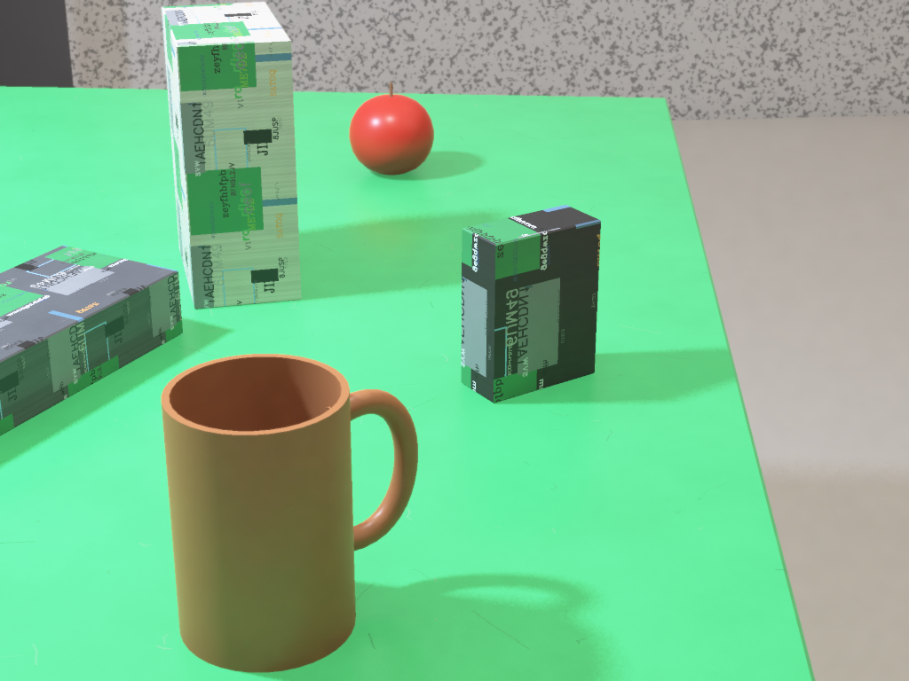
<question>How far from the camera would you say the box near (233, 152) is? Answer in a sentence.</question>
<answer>Along the camera's viewing axis, the box near (233, 152) is 34.8 inches out.</answer>
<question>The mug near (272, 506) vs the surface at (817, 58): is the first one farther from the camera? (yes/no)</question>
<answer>no</answer>
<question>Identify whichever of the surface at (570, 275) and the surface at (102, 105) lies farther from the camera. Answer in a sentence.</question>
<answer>Between the surface at (570, 275) and the surface at (102, 105), the more distant from the lens is the surface at (102, 105).</answer>
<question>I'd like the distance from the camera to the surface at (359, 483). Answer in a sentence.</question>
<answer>The surface at (359, 483) has a depth from the camera of 28.6 inches.</answer>
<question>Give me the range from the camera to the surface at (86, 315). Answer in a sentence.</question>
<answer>The distance from the camera to the surface at (86, 315) is 31.9 inches.</answer>
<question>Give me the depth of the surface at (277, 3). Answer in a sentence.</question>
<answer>Relative to the camera, the surface at (277, 3) sits at a depth of 137.2 inches.</answer>
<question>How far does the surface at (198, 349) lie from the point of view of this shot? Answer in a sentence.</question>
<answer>The distance between the camera and the surface at (198, 349) comes out to 34.0 inches.</answer>
